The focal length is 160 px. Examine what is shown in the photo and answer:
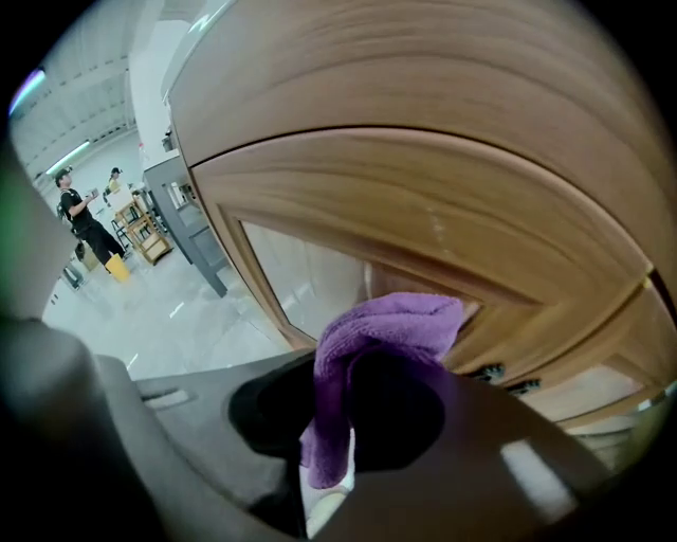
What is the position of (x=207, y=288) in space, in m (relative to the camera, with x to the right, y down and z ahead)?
(-0.896, 0.125, 0.902)

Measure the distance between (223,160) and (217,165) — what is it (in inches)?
0.46

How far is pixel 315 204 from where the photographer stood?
3.28 inches

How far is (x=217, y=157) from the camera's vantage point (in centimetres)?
7.8

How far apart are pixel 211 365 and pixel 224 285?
0.52 meters

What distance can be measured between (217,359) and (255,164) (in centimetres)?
88.3

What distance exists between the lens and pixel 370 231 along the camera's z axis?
0.251ft

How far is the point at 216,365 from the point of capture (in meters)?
0.57

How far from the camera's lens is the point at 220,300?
2.742 ft

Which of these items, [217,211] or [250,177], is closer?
[250,177]

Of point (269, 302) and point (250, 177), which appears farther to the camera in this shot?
point (269, 302)

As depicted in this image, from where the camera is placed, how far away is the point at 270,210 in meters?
0.09

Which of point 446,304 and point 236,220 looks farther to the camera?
point 236,220

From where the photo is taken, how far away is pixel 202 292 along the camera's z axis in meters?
0.88

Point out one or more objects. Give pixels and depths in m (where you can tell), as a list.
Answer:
- glass panel (308,278)
- cloth (386,331): 0.075 m

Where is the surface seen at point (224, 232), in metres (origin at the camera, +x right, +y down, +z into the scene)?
(-0.118, -0.039, 0.141)

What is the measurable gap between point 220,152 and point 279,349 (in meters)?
0.74

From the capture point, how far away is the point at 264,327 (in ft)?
2.36
